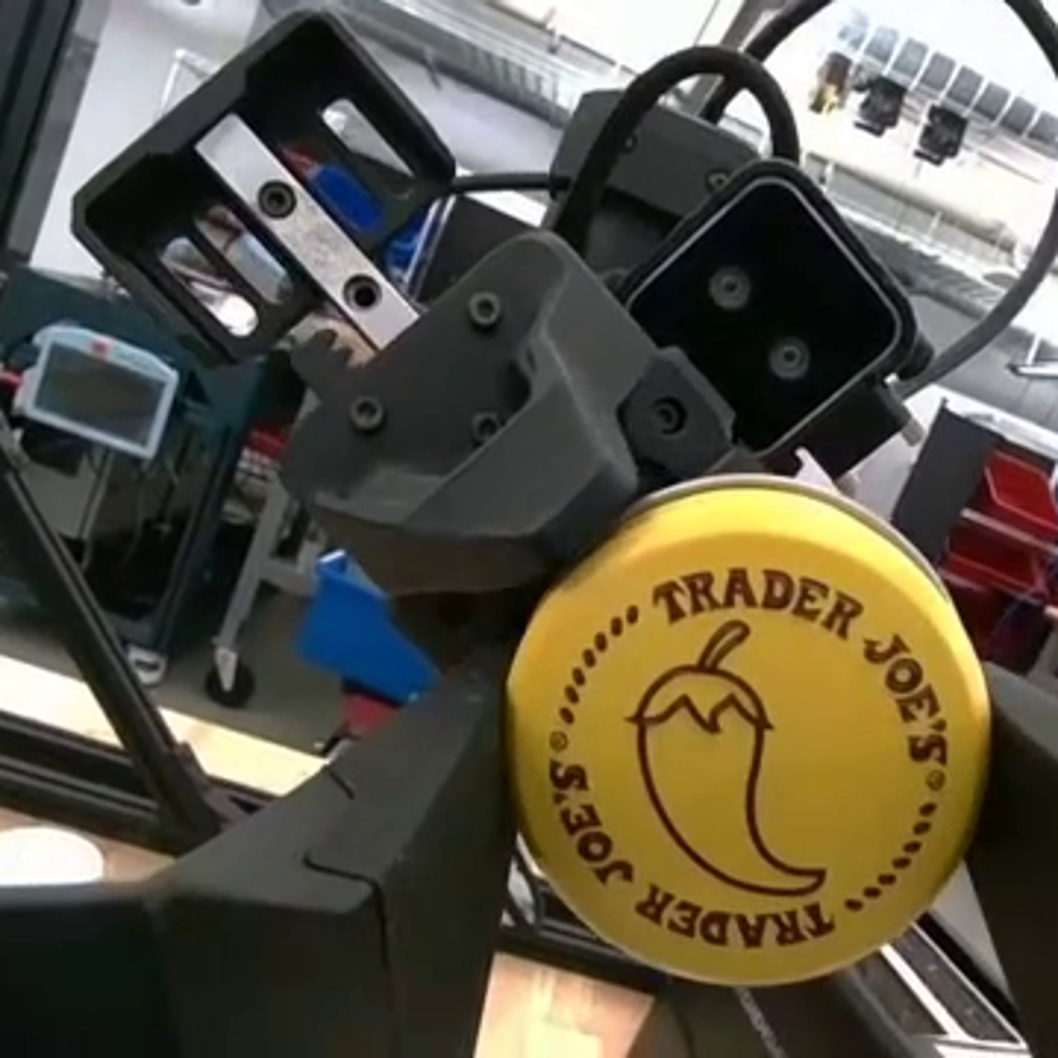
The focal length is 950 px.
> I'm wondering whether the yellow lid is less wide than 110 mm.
Yes
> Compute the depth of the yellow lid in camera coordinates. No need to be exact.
The camera is 87 mm from the yellow lid.
